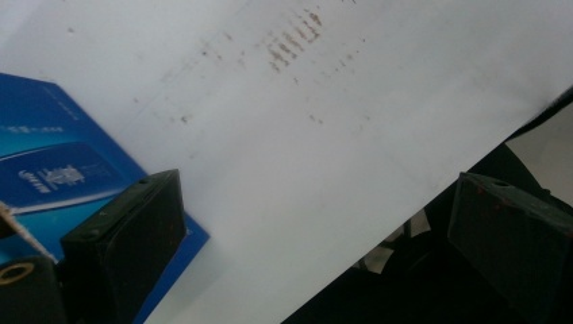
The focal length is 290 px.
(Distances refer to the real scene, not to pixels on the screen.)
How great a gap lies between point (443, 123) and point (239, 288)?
326 millimetres

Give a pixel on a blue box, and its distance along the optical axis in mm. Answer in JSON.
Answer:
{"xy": [54, 168], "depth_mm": 239}

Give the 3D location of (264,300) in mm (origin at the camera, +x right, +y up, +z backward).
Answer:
(-29, -179, -380)

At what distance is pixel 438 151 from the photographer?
0.352 m

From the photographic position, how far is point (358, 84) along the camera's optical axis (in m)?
0.345

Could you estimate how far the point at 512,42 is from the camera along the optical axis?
1.101 ft

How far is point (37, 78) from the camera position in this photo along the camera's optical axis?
336 mm

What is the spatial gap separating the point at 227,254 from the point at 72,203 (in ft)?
0.635

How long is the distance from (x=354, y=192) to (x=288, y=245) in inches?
4.17

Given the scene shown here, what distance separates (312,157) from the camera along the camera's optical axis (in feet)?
1.157

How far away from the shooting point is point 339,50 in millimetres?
342

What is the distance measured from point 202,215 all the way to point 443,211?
0.381m

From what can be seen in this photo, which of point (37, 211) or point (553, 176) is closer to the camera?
point (37, 211)

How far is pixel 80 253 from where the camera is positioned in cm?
5.9

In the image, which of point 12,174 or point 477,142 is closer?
point 12,174

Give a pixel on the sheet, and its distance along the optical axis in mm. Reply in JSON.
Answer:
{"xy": [304, 127], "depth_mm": 346}

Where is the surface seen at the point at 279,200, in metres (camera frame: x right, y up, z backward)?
(-0.009, -0.046, -0.360)

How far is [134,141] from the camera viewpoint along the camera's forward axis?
34.9 centimetres

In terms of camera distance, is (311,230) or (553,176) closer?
(311,230)
